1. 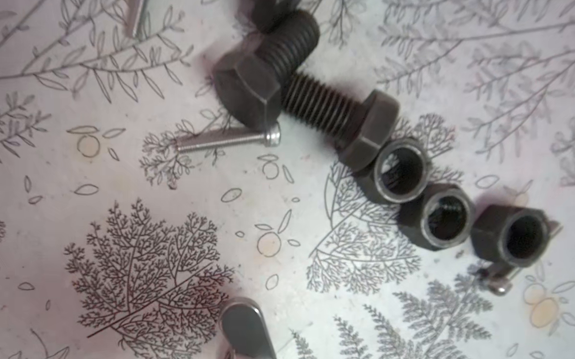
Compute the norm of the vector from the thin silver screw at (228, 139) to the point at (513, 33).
Straight line: 10.8 cm.
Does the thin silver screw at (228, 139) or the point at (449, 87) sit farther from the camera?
My answer is the point at (449, 87).
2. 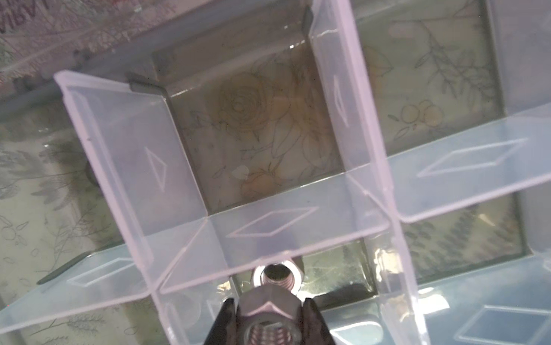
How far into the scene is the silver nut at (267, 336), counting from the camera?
That's 8.9 cm.
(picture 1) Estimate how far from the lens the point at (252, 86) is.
10.0 cm.
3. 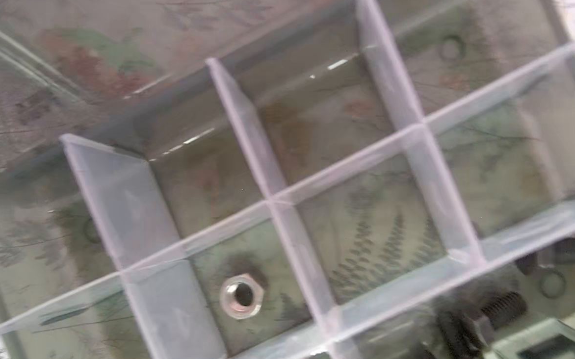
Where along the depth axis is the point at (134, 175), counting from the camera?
20.3 cm or so.
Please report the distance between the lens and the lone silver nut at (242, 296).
Somewhere near 19.9 cm.
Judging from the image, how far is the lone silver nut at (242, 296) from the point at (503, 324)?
Roughly 14.9 cm.
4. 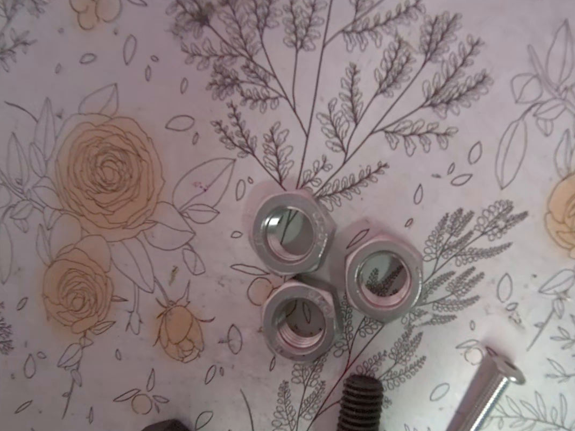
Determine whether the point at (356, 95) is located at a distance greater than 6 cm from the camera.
yes
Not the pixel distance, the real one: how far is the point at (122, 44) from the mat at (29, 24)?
Estimated: 3.0 cm.
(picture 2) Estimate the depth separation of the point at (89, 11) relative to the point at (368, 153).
About 4.8 cm further away.
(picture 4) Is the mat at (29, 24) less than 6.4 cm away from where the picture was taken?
no
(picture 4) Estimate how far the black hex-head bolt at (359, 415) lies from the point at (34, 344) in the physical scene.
Roughly 11.5 cm in a straight line.
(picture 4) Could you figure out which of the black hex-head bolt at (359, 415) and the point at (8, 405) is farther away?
The point at (8, 405) is more distant.
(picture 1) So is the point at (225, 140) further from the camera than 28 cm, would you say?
no
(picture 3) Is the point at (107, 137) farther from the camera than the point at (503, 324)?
yes
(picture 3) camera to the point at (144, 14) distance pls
Looks like 23.8 cm.
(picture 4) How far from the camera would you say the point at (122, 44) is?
13.2 cm or so.
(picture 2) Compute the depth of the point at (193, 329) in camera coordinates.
Depth: 9.0 cm.
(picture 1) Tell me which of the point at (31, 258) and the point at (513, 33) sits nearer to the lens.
The point at (31, 258), I think.
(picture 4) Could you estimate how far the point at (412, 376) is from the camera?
About 10.9 cm.
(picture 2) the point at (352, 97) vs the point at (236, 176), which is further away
That's the point at (236, 176).
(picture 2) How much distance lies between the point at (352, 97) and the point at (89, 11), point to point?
~13.0 cm
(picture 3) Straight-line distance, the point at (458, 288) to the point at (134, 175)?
About 19.3 cm apart.
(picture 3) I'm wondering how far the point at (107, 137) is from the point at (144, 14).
My estimate is 9.1 cm.
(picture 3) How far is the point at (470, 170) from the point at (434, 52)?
Straight line: 6.8 cm.
